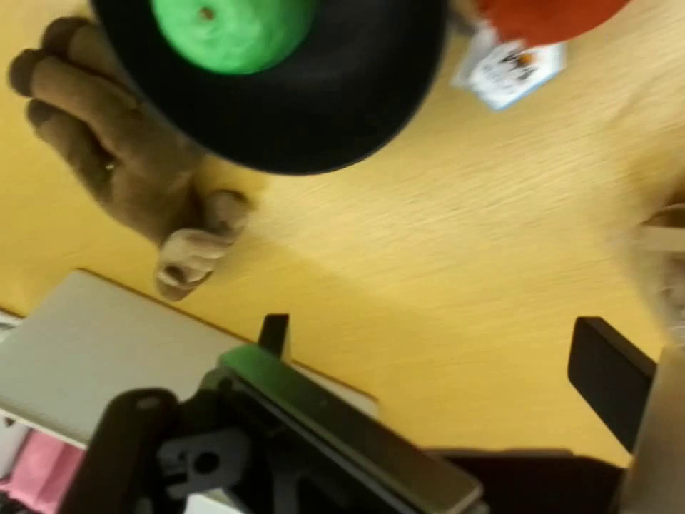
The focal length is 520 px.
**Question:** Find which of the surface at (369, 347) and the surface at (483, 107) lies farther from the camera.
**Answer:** surface at (369, 347)

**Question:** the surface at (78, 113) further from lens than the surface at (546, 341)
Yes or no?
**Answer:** No.

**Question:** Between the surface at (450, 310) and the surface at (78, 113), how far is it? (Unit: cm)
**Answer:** 30.7

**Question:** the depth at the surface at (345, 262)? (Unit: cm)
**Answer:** 43.5

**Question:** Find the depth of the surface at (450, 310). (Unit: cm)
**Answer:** 43.4

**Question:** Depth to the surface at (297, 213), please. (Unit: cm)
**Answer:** 40.8

